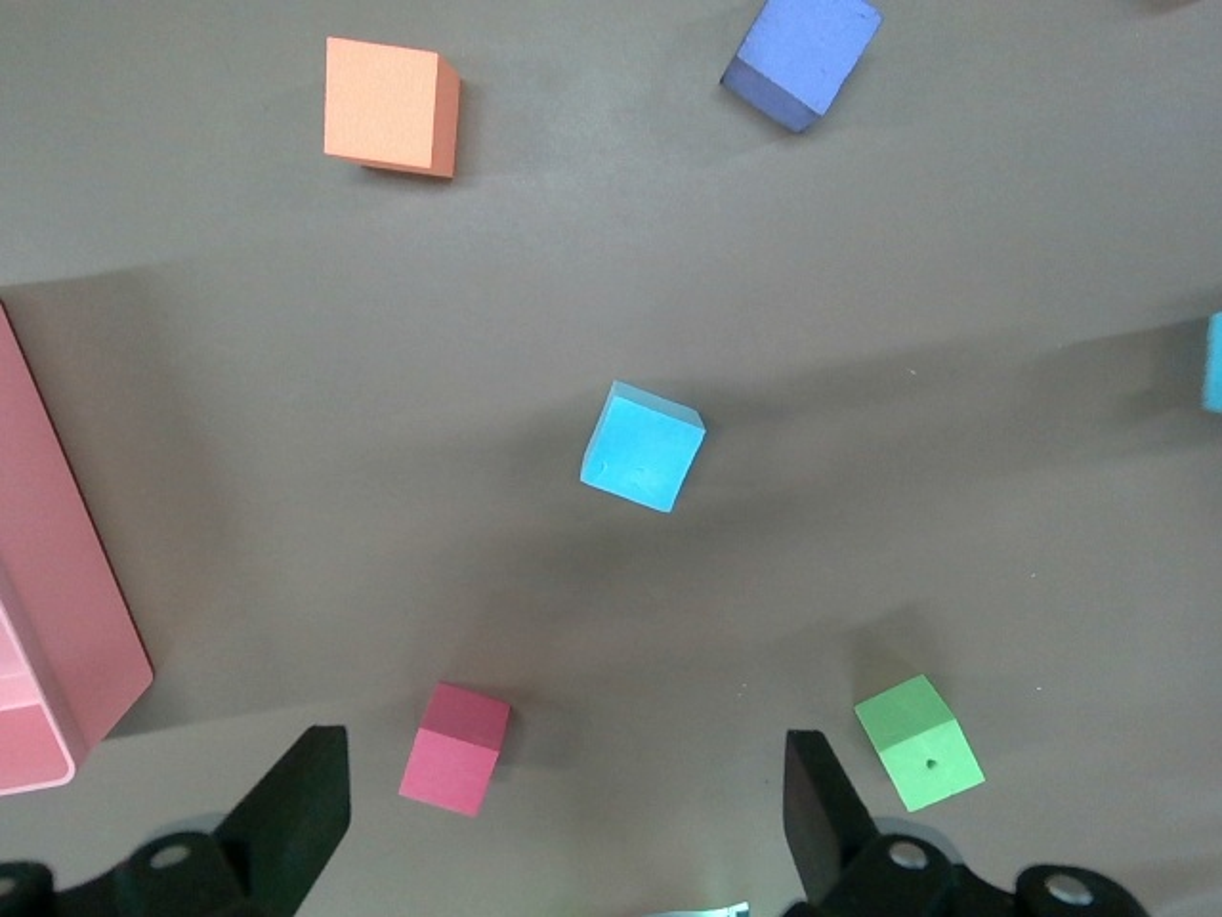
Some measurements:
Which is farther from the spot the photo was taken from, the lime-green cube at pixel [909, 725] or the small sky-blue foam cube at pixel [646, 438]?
The lime-green cube.
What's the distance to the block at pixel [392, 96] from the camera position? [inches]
Around 15.8 in.
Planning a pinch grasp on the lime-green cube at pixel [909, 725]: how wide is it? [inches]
Around 2.3 in.
